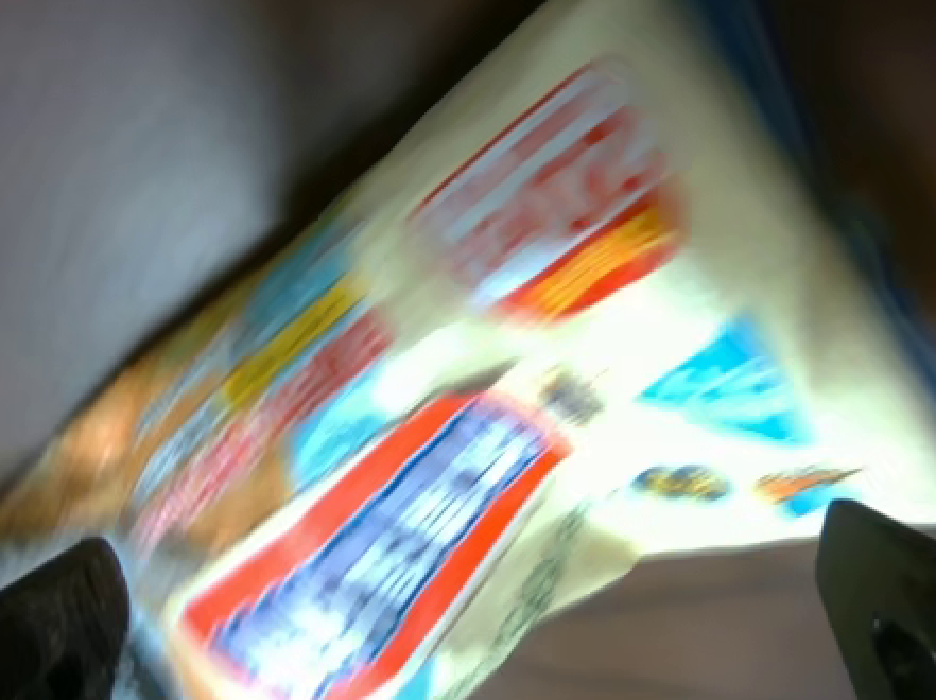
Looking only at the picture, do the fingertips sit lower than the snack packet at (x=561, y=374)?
Yes
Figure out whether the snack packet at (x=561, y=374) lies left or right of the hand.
Right
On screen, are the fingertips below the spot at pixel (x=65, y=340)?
Yes
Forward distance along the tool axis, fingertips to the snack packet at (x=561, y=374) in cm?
4.5 centimetres
